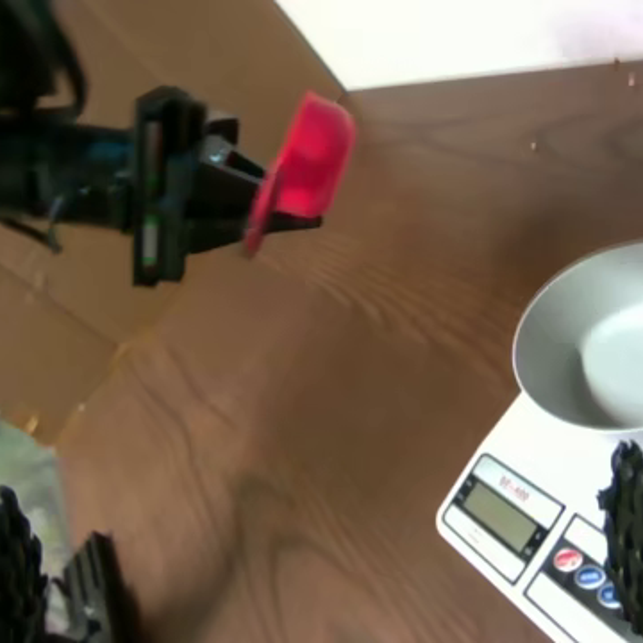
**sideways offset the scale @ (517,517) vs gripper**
right 5.1 inches

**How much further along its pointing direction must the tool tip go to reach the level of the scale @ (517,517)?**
7.8 inches

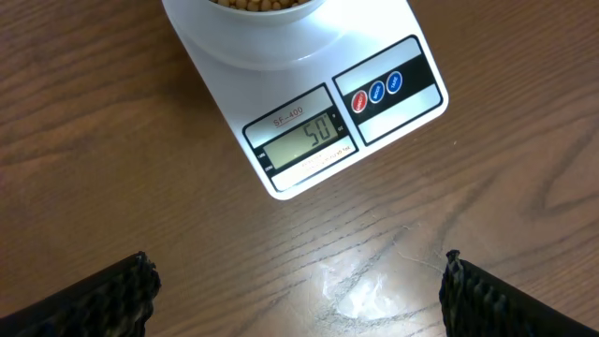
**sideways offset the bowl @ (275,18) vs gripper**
left 0.6 inches

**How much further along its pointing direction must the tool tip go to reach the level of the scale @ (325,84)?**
5.8 inches

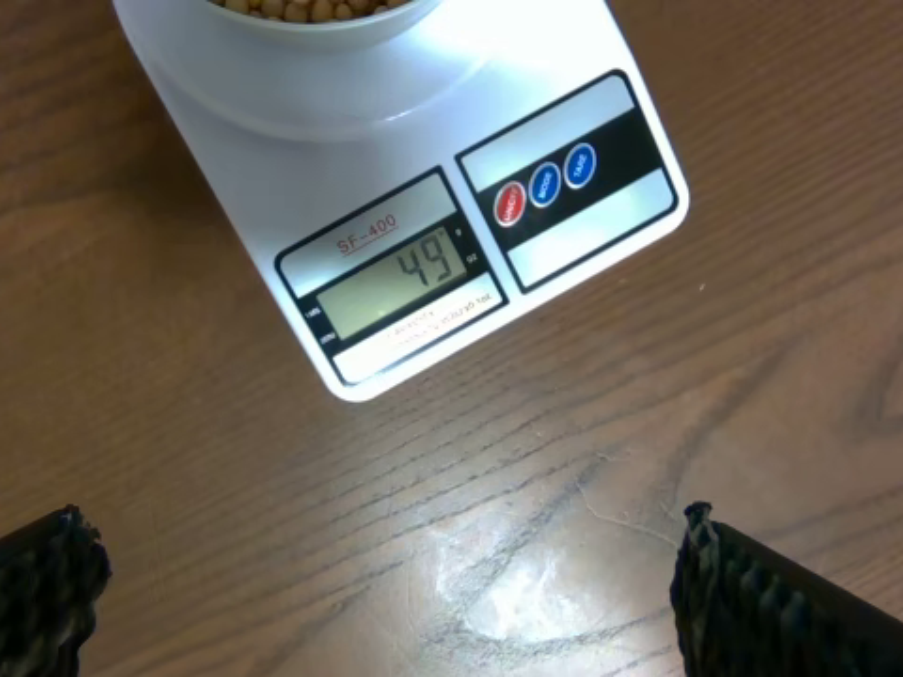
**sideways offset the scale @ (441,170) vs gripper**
right 0.7 inches

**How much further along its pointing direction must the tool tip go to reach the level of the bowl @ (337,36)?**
4.8 inches

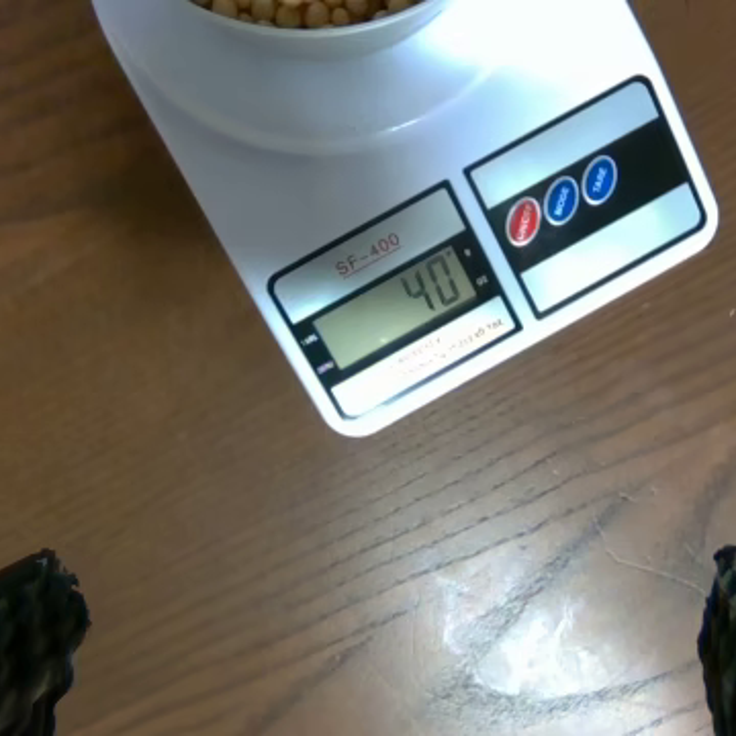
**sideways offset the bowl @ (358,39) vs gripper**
left 0.4 inches

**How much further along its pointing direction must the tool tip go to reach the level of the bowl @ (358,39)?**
4.8 inches

